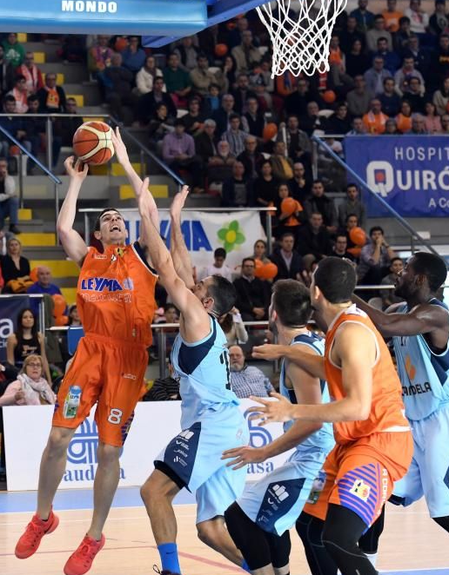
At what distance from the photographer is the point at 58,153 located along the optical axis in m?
15.1

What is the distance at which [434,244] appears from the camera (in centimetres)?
1676

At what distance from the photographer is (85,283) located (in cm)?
682

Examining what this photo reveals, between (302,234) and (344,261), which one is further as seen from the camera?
(302,234)

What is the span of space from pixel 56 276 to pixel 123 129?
7.95 feet

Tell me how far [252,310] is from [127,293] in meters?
7.45

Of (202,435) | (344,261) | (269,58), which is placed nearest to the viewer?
(344,261)

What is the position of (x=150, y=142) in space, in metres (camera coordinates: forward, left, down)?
(16.62, 1.13, -2.23)

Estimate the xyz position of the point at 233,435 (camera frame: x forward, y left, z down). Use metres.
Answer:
(5.98, -0.05, 0.82)

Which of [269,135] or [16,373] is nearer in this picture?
[16,373]

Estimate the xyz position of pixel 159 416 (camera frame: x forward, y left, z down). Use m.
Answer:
(11.60, 0.69, 1.38)

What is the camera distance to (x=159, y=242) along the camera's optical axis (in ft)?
19.9

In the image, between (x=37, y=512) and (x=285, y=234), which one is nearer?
(x=37, y=512)

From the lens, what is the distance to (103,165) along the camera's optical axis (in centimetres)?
1577

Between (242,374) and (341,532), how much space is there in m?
7.30

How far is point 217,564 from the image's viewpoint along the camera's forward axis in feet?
24.3

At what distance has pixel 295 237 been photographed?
15459mm

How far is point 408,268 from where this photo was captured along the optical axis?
6065mm

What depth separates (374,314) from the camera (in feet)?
19.2

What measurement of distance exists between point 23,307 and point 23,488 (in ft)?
7.84

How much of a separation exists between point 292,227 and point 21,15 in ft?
31.7

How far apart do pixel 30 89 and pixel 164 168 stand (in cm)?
231

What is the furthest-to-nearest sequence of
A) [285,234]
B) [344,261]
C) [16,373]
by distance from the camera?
1. [285,234]
2. [16,373]
3. [344,261]
